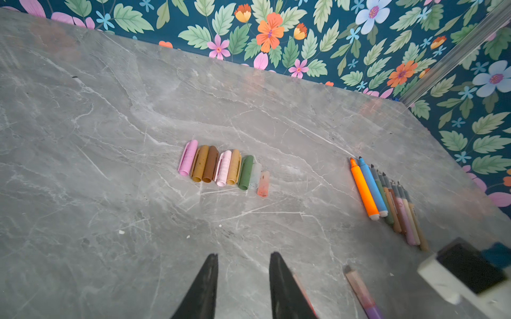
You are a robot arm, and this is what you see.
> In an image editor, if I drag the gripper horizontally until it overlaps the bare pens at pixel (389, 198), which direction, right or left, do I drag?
right
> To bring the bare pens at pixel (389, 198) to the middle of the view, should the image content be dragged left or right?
left
